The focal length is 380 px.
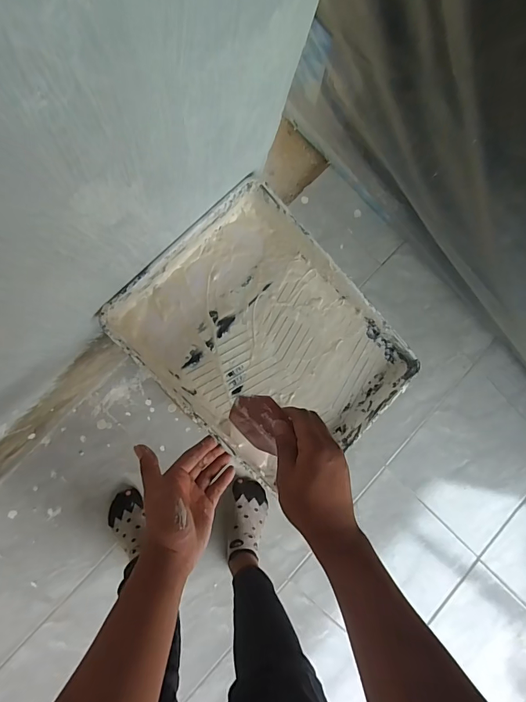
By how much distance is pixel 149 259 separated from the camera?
1.458 feet

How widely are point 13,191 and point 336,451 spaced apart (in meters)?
0.33

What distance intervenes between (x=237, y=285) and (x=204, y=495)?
0.28 m

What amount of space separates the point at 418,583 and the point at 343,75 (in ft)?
3.97

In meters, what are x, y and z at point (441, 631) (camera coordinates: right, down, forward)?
(0.486, 0.764, 1.038)

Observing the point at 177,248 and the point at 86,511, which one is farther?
the point at 86,511

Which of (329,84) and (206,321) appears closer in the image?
(206,321)

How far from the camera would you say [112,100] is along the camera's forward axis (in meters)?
0.19

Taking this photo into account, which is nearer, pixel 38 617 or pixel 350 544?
pixel 350 544

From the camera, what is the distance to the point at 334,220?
39.78 inches

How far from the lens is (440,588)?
41.11 inches

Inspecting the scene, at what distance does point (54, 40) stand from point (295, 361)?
438 millimetres

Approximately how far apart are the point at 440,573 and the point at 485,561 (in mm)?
160

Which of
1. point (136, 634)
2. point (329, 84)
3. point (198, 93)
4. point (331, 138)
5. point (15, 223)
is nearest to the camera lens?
point (15, 223)

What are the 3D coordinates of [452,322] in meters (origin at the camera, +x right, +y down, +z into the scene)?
(0.525, -0.078, 1.056)

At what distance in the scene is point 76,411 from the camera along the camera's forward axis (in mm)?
916

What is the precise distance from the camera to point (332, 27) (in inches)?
23.79

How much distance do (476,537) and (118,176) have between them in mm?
1271

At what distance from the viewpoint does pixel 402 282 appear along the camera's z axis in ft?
3.41

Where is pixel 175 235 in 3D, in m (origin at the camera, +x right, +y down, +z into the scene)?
(-0.103, -0.136, 0.448)

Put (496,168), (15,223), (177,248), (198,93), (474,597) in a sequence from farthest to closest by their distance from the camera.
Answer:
(474,597) → (496,168) → (177,248) → (198,93) → (15,223)

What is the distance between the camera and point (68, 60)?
6.01 inches

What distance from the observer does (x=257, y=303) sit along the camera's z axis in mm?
542
